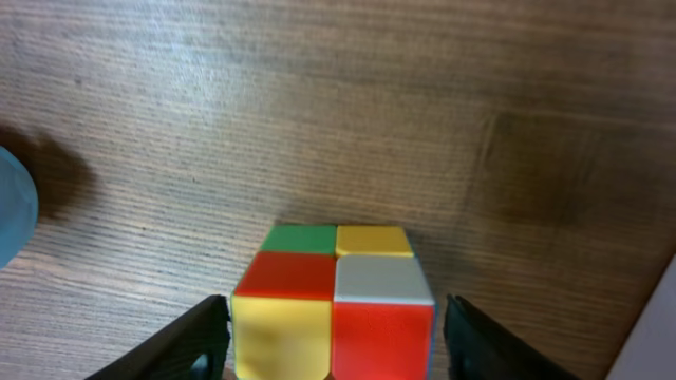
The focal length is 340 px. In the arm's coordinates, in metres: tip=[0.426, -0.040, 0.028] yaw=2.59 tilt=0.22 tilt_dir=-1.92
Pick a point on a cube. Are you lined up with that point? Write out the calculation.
Cube: pixel (383, 300)
Going straight down, the gripper lands at: (335, 311)
Error right in the picture ≈ 0.012 m
Error up in the picture ≈ 0.011 m
Picture right, in the arm's axes = (cos(yaw), sin(yaw)) = (cos(2.59), sin(2.59)) = (-0.852, 0.524)
Picture up, in the arm's axes = (-sin(yaw), cos(yaw)) = (-0.524, -0.852)
Move = error right × picture right + error up × picture up = 0.012 × (-0.852, 0.524) + 0.011 × (-0.524, -0.852) = (-0.016, -0.003) m
Goal = tip + move = (0.426, -0.040) + (-0.016, -0.003) = (0.410, -0.043) m
Length of the move = √((-0.016)² + (-0.003)²) = 0.016 m
Lined up (within 0.02 m)? 0.016 < 0.02, so yes
